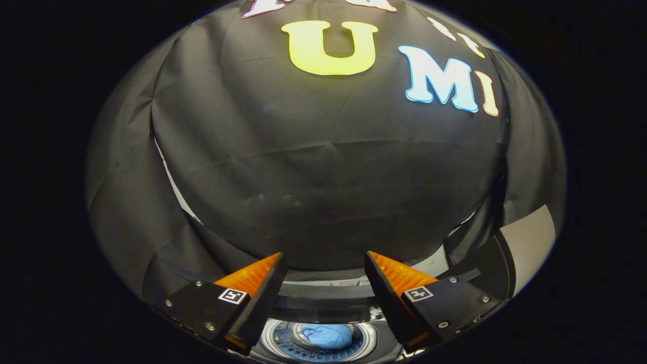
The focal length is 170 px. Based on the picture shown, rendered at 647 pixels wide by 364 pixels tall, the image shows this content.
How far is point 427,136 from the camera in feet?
1.746

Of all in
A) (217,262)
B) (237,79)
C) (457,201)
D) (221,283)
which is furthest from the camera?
(457,201)

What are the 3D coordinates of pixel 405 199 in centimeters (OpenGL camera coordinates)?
(35.5, -5.7, -69.6)

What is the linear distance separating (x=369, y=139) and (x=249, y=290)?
1.878ft

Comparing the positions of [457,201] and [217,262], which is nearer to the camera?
[217,262]

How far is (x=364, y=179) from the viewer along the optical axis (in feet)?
2.061

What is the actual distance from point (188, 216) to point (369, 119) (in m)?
0.799

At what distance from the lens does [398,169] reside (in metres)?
0.611

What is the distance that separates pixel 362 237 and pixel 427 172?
491mm

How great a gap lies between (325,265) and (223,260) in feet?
1.985

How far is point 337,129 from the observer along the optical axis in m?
0.513

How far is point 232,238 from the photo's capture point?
0.670 m

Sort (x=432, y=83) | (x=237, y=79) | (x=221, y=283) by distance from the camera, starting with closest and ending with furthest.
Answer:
(x=221, y=283)
(x=237, y=79)
(x=432, y=83)

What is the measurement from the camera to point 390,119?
1.641 ft

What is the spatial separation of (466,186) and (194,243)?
53.12 inches

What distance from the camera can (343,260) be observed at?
0.916m

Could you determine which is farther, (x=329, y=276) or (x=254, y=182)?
(x=329, y=276)

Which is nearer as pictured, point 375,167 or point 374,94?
point 374,94

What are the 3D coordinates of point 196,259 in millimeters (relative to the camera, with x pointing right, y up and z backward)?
(-557, -346, -474)

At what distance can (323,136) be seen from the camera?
0.520 meters

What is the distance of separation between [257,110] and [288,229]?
22.44 inches

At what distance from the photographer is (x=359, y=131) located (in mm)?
523

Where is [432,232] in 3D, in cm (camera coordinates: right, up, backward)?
(66.4, -31.6, -85.5)
